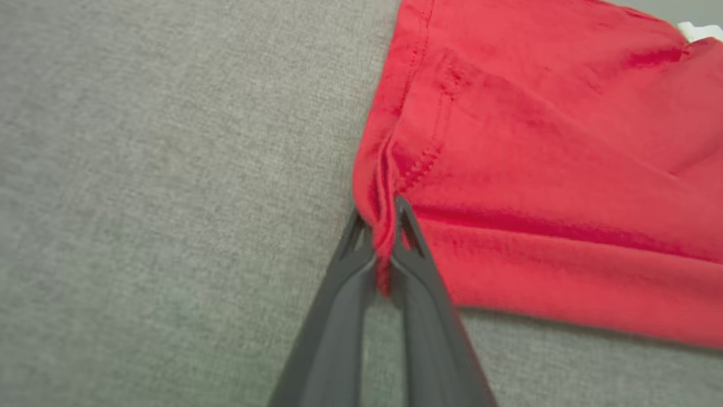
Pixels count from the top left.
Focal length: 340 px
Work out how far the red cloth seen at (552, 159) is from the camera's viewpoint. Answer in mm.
139 mm
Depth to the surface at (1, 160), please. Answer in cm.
10.2 cm
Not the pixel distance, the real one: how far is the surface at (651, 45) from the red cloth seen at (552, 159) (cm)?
14.3 cm
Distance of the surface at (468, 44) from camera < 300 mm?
Yes
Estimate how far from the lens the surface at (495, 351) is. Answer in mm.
109 mm
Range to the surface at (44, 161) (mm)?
105 mm
